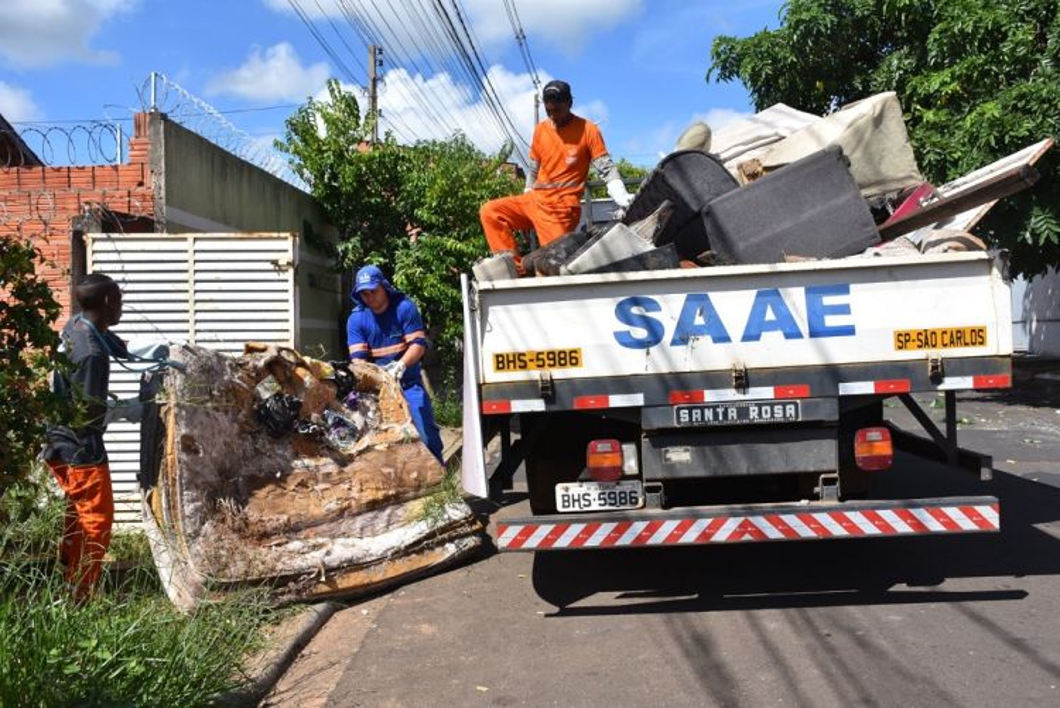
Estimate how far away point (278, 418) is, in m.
5.977
